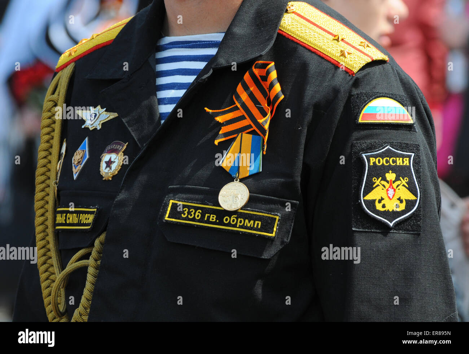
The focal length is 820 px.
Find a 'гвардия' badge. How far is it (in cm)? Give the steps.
Location: (112, 160)
Edges: (104, 179), (119, 141)
Size in the image = √((119 − 104)² + (179 − 141)²) = 41 px
Physical size ≈ 4.3 cm
Distance from the camera = focal length × physical size / size in the image = 820 × 4.3 / 41 = 86.0 cm
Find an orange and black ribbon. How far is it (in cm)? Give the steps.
Location: (251, 104)
Edges: (217, 144), (274, 65)
Size in the image = √((274 − 217)² + (144 − 65)²) = 97 px
Physical size ≈ 9.5 cm
Distance from the camera = focal length × physical size / size in the image = 820 × 9.5 / 97 = 80.3 cm
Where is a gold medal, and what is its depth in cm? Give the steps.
Location: (233, 196)
Edges: (221, 207), (245, 185)
Size in the image = √((245 − 221)² + (207 − 185)²) = 33 px
Physical size ≈ 3.1 cm
Distance from the camera = focal length × physical size / size in the image = 820 × 3.1 / 33 = 77.0 cm
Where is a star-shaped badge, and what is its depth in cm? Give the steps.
Location: (95, 117)
Edges: (79, 116), (117, 115)
Size in the image = √((117 − 79)² + (116 − 115)²) = 38 px
Physical size ≈ 4.0 cm
Distance from the camera = focal length × physical size / size in the image = 820 × 4.0 / 38 = 86.3 cm
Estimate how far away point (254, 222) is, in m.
0.774
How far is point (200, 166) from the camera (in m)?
0.794
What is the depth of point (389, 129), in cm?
76.0
